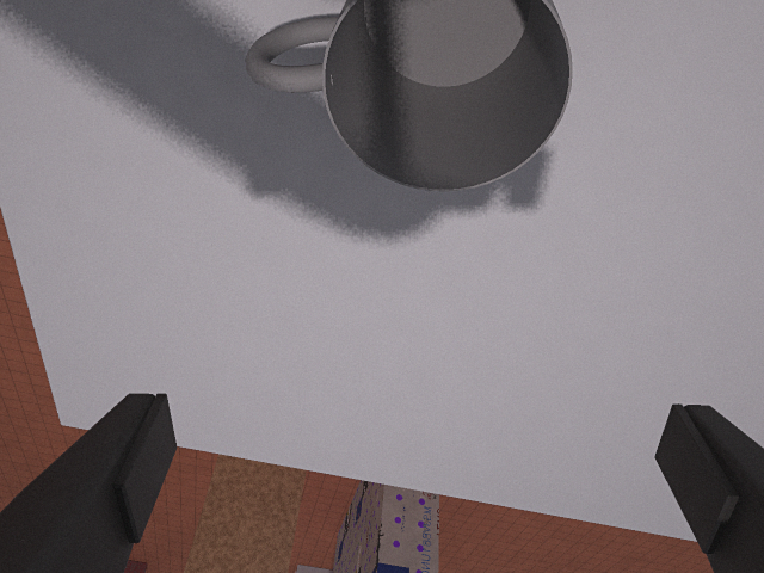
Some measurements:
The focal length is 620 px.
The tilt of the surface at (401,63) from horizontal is 1 degree.
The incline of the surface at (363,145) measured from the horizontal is 88 degrees.
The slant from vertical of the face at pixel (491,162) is 2 degrees.
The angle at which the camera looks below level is 45 degrees.
